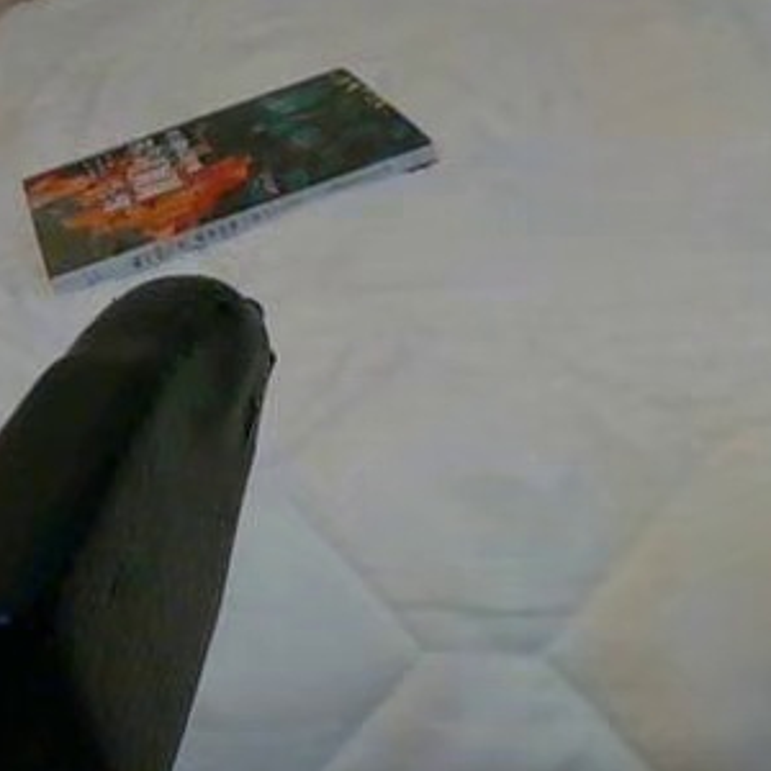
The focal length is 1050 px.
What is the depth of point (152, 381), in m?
0.08
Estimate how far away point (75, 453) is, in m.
0.07
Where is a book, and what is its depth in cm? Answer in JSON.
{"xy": [181, 188], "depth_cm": 55.2}
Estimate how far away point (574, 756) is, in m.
0.30
